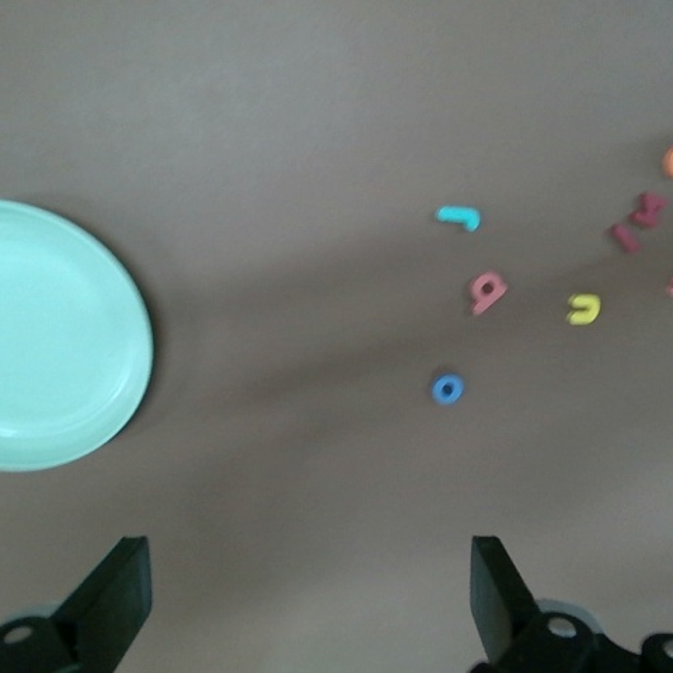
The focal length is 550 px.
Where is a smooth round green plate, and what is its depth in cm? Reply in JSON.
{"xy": [23, 332], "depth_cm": 40.1}
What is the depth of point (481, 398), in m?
0.47
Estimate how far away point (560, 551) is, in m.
0.53
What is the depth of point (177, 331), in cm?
42.0
